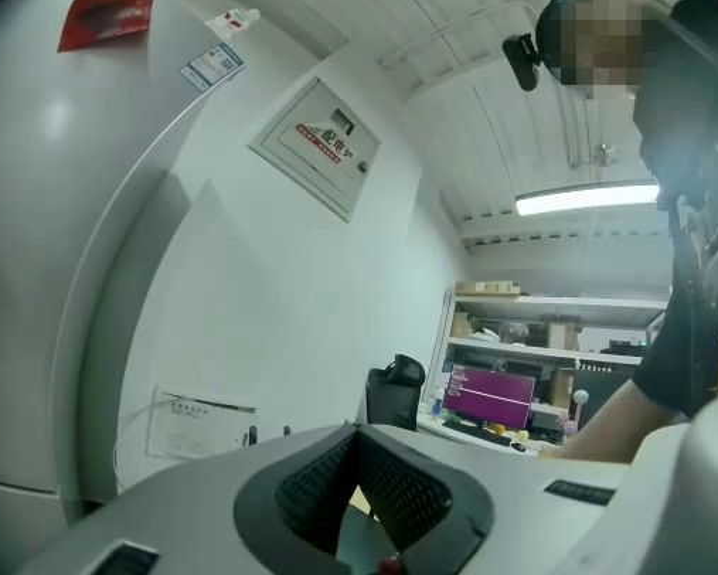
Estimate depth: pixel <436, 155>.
173.1 centimeters
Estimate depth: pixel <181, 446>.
40.2 centimeters
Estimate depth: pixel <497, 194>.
187.3 centimeters
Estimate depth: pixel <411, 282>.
159.8 centimeters
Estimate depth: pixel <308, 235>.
76.0 centimeters
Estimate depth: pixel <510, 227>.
200.0 centimeters
